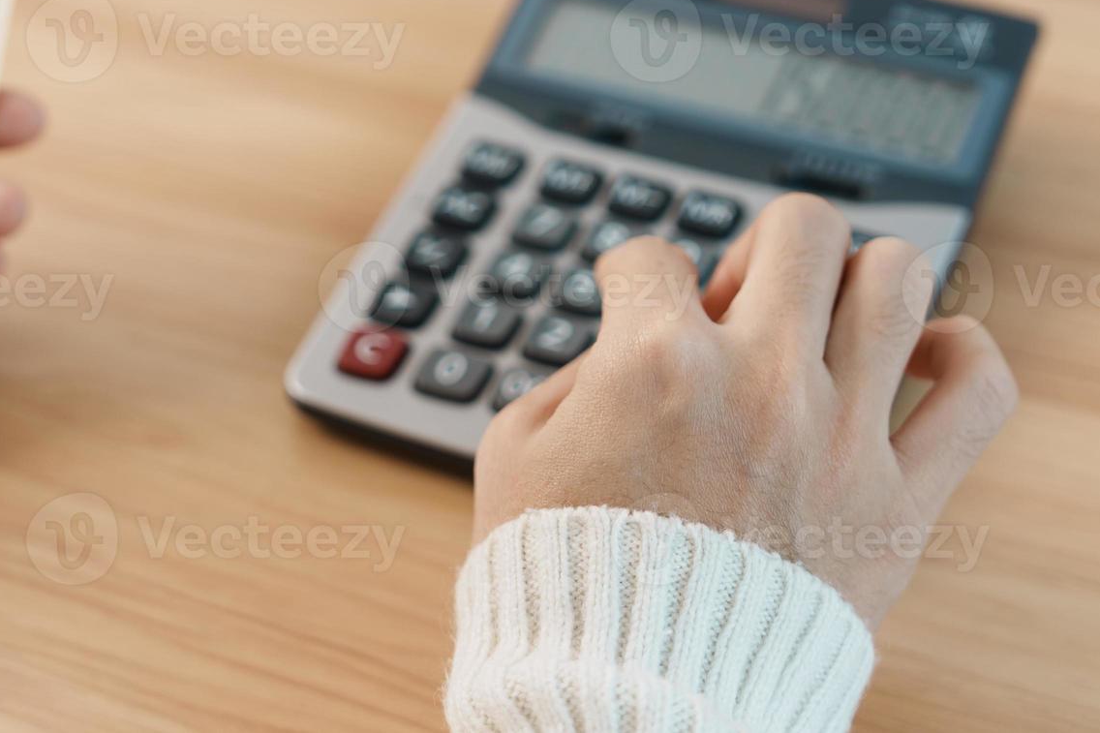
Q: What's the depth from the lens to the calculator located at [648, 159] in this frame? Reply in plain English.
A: Roughly 0.688 m.
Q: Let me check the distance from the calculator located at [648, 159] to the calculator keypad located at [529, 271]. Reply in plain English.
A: Roughly 0.053 m.
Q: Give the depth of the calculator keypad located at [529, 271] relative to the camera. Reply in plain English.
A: Somewhere near 0.655 m.
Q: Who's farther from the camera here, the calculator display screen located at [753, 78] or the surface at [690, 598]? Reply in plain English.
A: The calculator display screen located at [753, 78], by depth.
